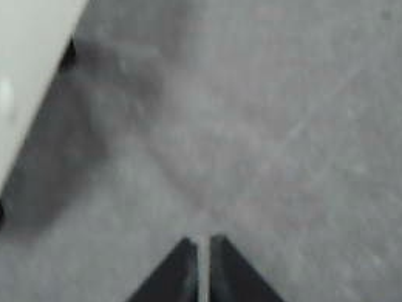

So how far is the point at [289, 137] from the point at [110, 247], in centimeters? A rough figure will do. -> 11
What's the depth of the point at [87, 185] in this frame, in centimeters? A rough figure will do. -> 34
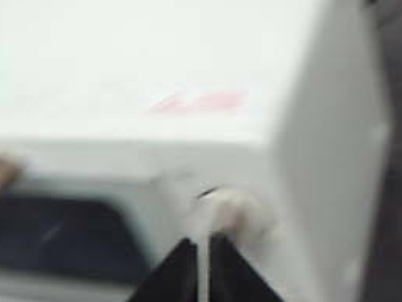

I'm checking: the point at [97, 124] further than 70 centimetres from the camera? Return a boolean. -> false
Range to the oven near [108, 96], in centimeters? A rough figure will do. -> 36
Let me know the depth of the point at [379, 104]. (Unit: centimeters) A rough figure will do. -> 50
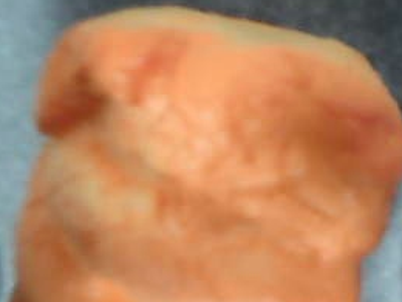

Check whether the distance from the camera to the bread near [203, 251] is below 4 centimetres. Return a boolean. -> false
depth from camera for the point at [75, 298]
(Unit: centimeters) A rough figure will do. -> 9
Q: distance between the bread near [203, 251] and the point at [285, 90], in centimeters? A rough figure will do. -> 2
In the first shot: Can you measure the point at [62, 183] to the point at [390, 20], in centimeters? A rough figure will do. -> 23
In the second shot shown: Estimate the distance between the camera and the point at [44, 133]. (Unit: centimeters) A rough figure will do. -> 36
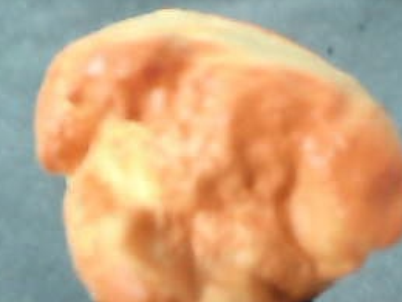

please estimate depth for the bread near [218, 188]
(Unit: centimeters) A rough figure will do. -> 8
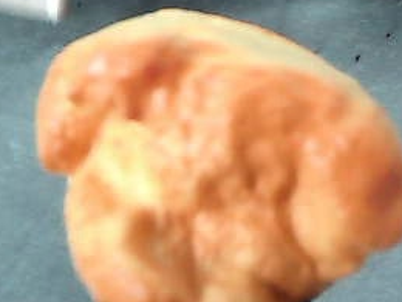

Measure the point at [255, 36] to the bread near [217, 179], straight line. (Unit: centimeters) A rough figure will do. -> 3
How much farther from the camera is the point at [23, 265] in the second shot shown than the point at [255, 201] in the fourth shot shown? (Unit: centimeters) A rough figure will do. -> 40
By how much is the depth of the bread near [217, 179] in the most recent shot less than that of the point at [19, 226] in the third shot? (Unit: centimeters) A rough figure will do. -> 2
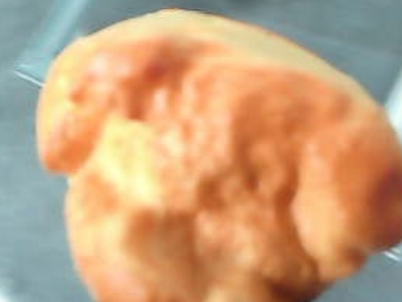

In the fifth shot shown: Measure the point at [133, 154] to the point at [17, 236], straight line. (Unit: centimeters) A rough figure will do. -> 37
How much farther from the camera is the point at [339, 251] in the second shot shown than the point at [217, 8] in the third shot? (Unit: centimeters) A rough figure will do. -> 27
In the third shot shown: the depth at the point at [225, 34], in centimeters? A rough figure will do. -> 9
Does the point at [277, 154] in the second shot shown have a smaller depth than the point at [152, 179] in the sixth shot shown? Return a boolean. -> false
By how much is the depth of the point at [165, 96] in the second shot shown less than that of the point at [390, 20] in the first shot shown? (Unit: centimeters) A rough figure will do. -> 9
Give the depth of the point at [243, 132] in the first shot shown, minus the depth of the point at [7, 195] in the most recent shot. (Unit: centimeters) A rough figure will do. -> -13
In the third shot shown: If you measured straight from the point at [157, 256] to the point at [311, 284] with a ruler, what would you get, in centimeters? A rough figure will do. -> 2
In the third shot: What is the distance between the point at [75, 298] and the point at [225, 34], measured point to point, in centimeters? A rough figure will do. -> 4
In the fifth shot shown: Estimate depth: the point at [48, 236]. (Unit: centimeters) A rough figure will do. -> 42
